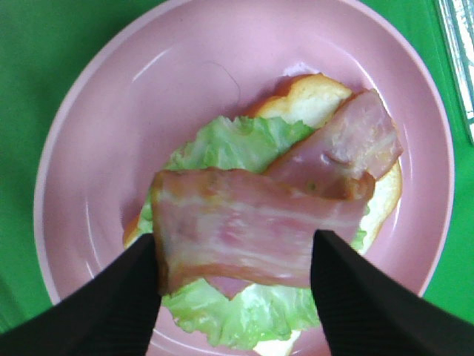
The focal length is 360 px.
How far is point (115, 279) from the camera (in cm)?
8.7
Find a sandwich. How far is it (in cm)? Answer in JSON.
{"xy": [238, 202], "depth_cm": 12.1}
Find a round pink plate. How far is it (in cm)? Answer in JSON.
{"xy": [193, 62], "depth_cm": 17.6}
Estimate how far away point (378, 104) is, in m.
0.190
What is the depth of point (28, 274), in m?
0.175
